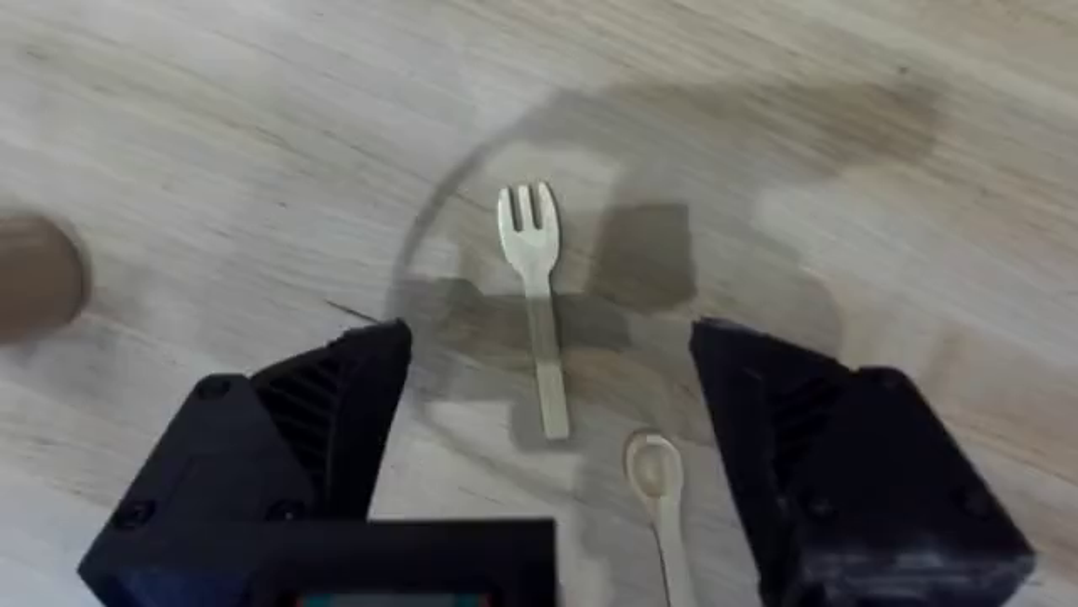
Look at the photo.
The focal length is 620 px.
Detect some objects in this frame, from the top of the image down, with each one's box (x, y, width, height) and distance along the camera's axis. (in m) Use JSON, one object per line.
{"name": "wooden fork", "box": [497, 182, 72, 258], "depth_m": 0.263}
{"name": "brown cup", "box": [0, 211, 89, 131], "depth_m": 0.256}
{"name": "wooden spoon", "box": [625, 432, 71, 175], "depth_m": 0.278}

